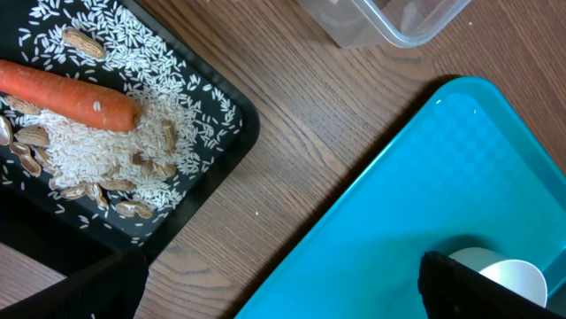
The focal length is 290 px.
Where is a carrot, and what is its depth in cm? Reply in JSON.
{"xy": [95, 105], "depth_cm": 19.6}
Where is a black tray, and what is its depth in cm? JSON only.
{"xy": [42, 233], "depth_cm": 22.2}
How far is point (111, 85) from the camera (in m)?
0.221
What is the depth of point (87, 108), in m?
0.196
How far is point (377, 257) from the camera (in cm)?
30.5
